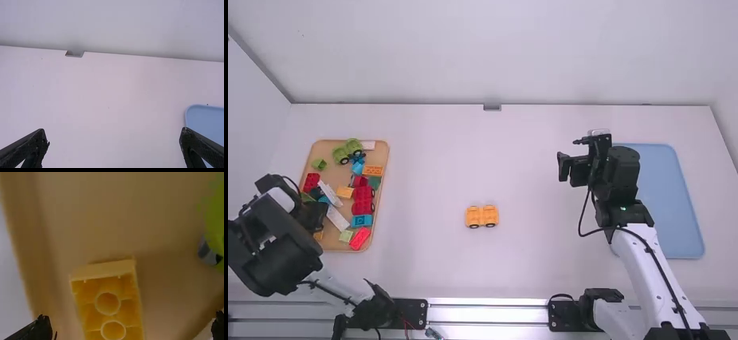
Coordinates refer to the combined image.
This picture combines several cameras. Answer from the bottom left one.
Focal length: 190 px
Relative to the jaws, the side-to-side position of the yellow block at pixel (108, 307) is 12 mm left.
